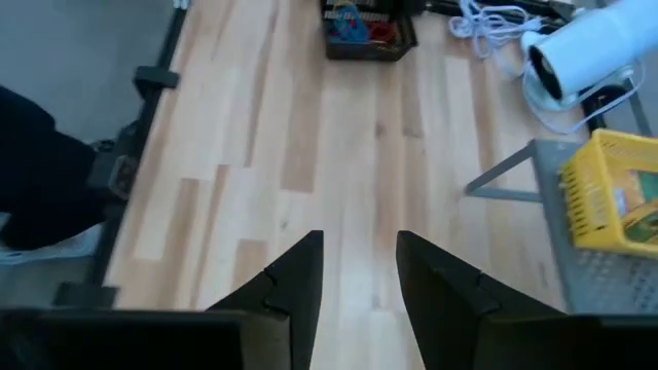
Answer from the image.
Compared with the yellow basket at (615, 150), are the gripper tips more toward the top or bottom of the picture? bottom
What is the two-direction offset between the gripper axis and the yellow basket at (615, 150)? right: 10.6 inches; down: 1.0 inches
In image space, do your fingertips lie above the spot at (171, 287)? yes
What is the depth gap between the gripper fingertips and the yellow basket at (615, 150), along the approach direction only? around 8.6 inches
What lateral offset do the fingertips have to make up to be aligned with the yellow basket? right: 10.6 inches
